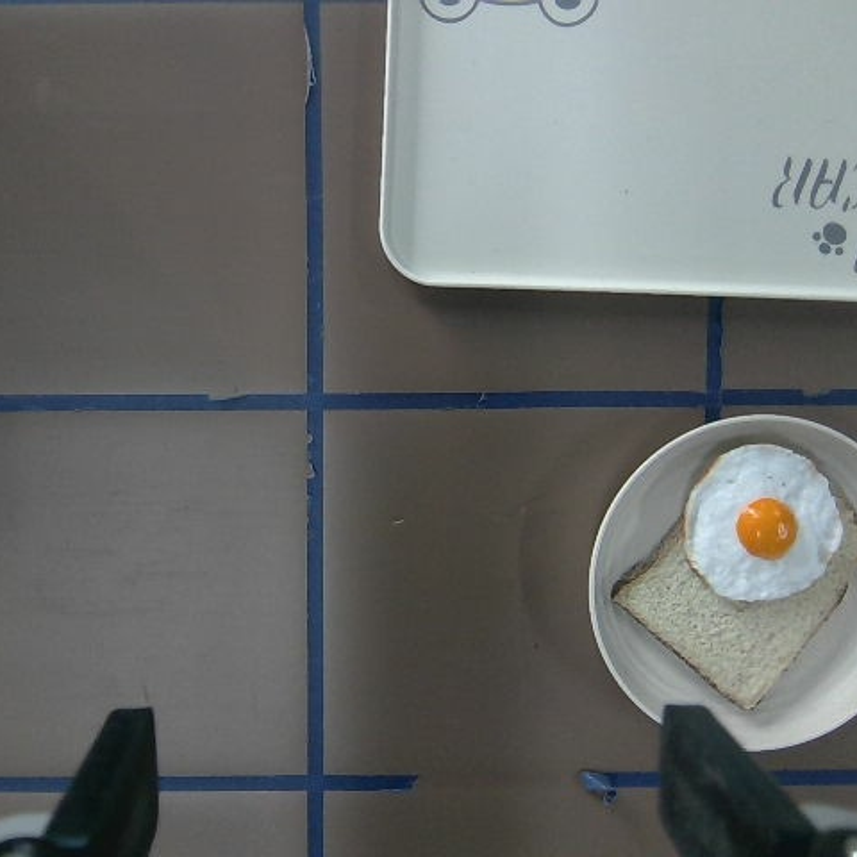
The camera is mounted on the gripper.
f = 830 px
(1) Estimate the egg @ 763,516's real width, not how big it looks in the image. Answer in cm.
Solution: approximately 9.2 cm
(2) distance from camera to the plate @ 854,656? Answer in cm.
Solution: approximately 49.9 cm
